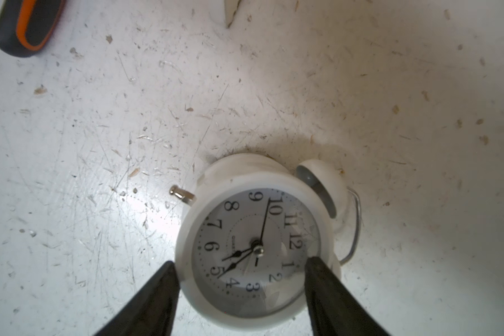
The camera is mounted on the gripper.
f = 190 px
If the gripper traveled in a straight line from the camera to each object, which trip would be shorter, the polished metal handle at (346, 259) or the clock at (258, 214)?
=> the clock
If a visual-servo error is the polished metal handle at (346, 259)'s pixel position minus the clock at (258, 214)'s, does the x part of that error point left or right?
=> right
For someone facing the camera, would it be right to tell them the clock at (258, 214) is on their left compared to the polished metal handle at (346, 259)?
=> no
